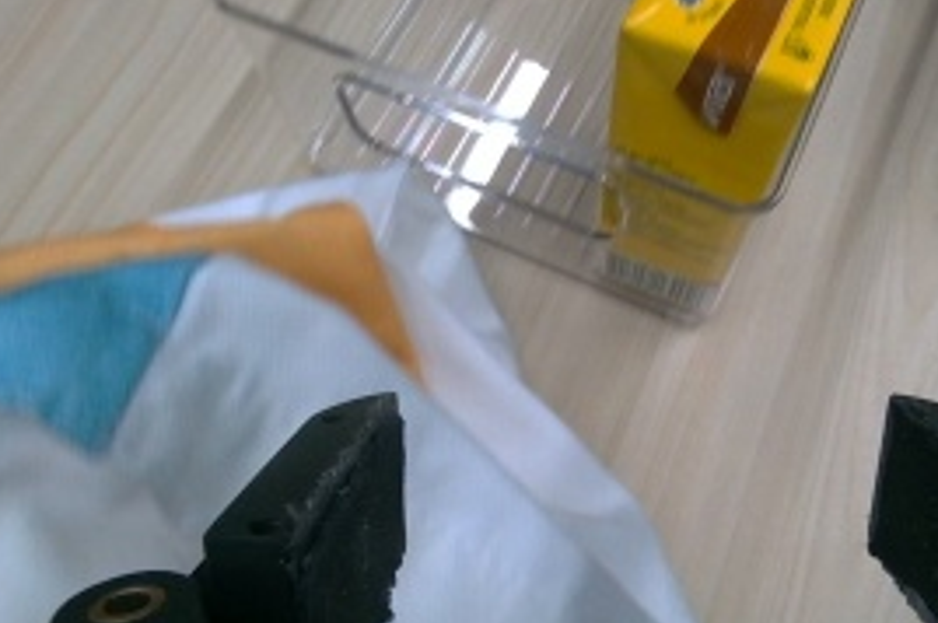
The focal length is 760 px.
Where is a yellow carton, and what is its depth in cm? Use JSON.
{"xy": [729, 40], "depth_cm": 14.8}
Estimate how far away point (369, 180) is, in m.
0.214
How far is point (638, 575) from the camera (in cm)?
17.9
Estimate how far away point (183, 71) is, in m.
0.278
